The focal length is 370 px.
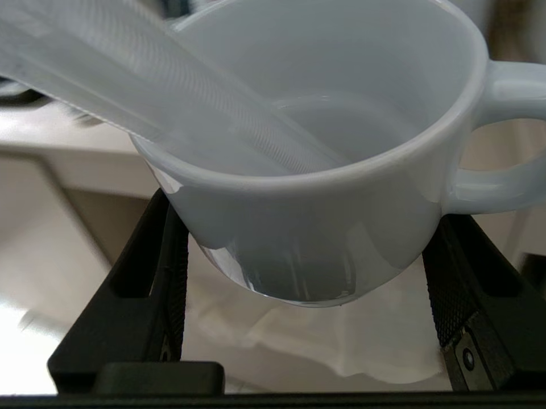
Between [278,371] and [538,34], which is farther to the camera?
[278,371]

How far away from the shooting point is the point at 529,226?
43.6 centimetres

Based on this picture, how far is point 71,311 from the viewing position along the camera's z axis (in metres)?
1.315

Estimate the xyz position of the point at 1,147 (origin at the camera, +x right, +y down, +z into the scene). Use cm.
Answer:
(-56.4, -11.8, 76.5)

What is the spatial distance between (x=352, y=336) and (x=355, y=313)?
5.3 cm

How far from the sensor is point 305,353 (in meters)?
0.834

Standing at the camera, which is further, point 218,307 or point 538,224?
point 218,307

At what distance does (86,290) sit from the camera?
1108 mm

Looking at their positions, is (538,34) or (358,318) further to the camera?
(358,318)

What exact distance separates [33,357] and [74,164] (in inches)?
45.24

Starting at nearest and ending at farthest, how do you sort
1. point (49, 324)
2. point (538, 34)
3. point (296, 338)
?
point (538, 34) → point (296, 338) → point (49, 324)

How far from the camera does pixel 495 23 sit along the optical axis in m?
0.626

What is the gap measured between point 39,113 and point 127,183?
1.181 feet

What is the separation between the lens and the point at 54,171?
2.479 ft

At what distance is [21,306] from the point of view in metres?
1.580

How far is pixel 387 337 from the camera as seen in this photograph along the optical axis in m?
0.760

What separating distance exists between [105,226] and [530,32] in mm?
944

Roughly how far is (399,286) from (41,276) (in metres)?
1.098

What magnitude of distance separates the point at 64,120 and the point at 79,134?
10.7cm

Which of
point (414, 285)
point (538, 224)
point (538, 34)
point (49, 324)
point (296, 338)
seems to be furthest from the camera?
point (49, 324)

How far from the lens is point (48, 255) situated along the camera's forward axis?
1.040 meters

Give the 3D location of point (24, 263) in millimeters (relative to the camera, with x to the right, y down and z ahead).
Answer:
(-787, 186, 1168)

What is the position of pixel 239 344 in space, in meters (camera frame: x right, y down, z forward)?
(-0.082, 0.344, 0.911)
